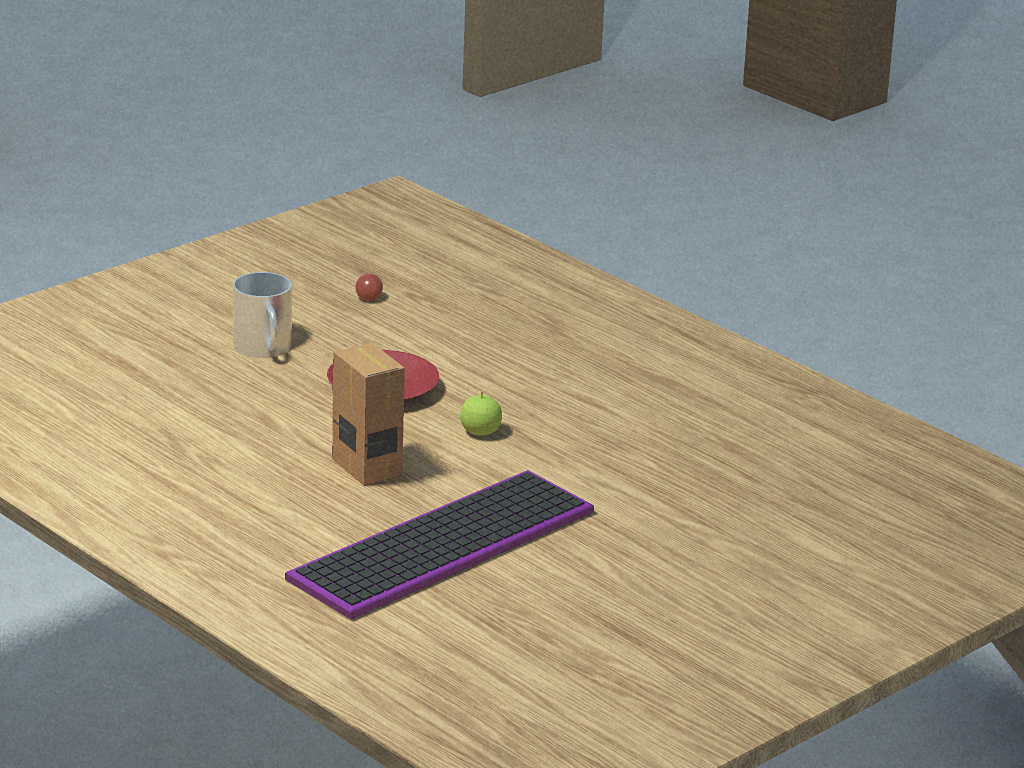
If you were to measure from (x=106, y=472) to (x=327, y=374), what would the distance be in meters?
0.40

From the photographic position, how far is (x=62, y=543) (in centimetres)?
405.7

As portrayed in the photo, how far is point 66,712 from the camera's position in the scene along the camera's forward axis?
5083mm

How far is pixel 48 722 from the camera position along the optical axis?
505.4 centimetres

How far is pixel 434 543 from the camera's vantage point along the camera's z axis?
4.04m

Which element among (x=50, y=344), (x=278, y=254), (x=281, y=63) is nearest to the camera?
(x=50, y=344)

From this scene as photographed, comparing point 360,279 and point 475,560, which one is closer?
point 475,560

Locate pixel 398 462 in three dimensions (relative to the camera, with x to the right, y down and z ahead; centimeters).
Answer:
(-15.6, 10.8, 422.0)

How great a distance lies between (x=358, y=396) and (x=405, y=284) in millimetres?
656

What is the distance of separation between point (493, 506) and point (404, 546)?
164 mm

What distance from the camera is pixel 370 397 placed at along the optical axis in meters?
4.15

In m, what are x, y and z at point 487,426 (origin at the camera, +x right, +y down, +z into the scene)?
(-0.034, 0.060, 4.321)

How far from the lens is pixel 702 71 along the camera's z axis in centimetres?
782.9

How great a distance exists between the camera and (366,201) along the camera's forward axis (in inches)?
199.71

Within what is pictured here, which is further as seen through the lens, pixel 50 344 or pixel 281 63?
pixel 281 63

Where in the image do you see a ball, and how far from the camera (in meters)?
(369, 287), 4.704 meters

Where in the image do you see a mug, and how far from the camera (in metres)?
(262, 314), 4.510 metres

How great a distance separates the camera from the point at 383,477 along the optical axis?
421.6 cm

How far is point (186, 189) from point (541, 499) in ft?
10.00
